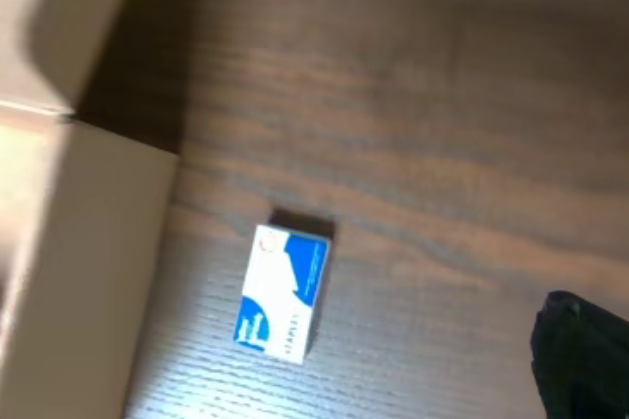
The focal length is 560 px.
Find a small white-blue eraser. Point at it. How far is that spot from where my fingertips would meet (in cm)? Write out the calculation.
Where the fingertips would meet: at (256, 339), depth ≈ 9.5 cm
Small white-blue eraser: at (284, 277), depth ≈ 23.3 cm
Ahead = object depth - fingertip depth = 23.3 - 9.5 = 13.8 cm
Right of the fingertips ≈ 1.1 cm
Down from the fingertips ≈ 2.5 cm
Distance = √(ahead² + right² + down²) = √(13.8² + 1.1² + 2.5²) = 14.1 cm
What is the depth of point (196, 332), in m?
0.25
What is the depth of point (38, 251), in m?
0.17
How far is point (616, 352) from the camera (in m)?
0.07
